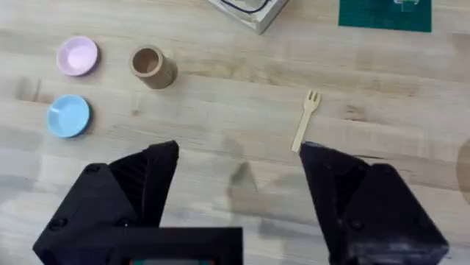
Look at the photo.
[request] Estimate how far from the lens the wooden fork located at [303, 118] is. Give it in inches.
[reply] approximately 18.0 in
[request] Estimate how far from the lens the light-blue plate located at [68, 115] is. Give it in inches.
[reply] approximately 19.2 in
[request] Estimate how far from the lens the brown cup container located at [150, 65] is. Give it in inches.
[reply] approximately 18.6 in
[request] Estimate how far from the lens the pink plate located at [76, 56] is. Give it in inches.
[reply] approximately 20.1 in
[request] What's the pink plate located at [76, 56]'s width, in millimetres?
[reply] approximately 85 mm
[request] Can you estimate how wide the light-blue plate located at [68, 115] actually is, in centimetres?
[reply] approximately 8.4 cm
